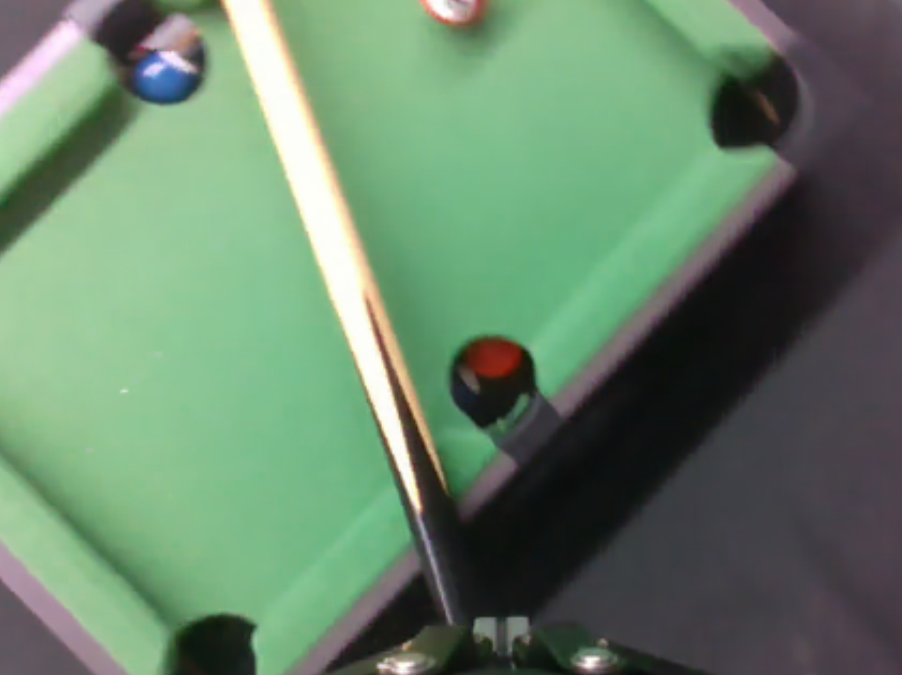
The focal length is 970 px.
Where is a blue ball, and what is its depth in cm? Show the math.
Position in the image: (168, 76)
Endpoints: (133, 78), (202, 78)
Size in pixels = 202 - 133 = 69 px
Physical size ≈ 2.5 cm
Depth = focal length * physical size / size in pixels = 970 * 2.5 / 69 = 35.1 cm
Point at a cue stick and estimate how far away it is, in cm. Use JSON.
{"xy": [326, 215], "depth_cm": 34.2}
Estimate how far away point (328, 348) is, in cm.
36.5
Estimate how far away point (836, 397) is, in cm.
42.9
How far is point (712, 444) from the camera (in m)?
0.425
